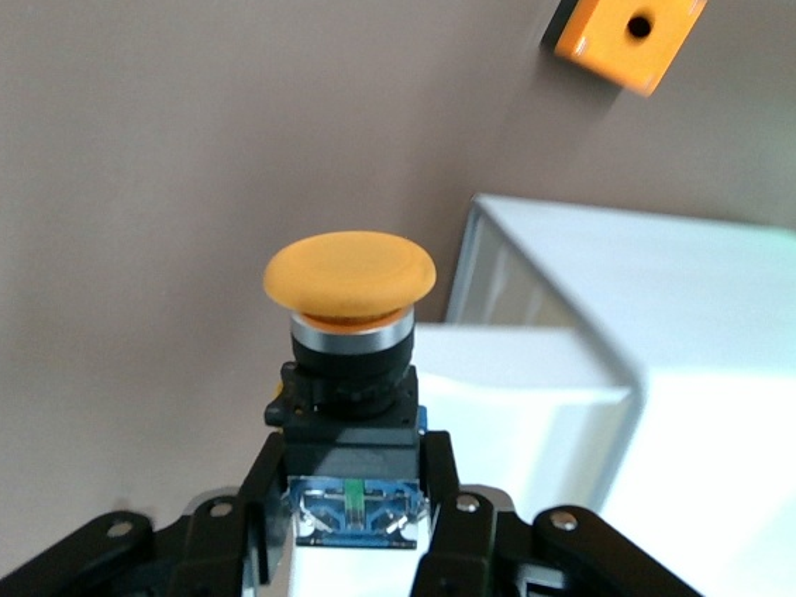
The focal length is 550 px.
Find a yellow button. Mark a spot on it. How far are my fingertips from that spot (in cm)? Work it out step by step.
Where the fingertips would meet: pixel (357, 459), depth: about 16.4 cm
Yellow button: pixel (348, 273), depth: about 12.9 cm
Forward = object depth - fingertip depth = 12.9 - 16.4 = -3.5 cm
Right of the fingertips: about 0.0 cm
Down from the fingertips: about -5.7 cm
Total distance = sqrt(forward^2 + right^2 + down^2) = sqrt((-3.5)^2 + 0.0^2 + (-5.7)^2) = 6.7 cm
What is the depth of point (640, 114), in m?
0.495
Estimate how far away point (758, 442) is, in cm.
34.3
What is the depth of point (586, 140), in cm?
49.9
